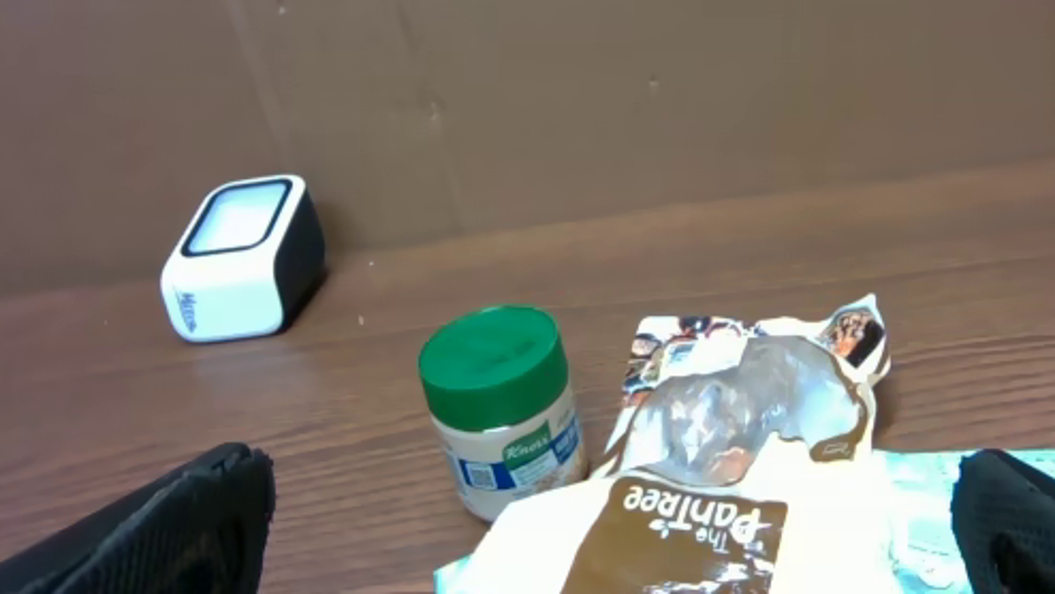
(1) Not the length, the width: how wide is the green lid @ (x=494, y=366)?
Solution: 6 cm.
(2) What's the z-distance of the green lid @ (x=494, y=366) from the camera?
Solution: 30 cm.
